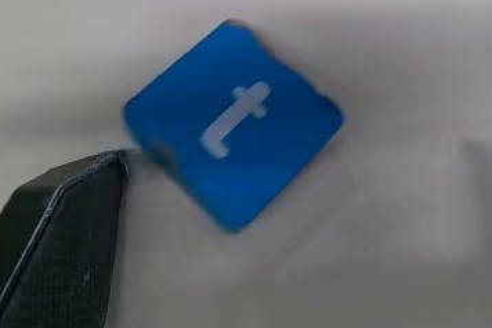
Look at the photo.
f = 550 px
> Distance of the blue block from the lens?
Somewhere near 100 millimeters.
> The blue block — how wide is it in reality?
30 millimeters
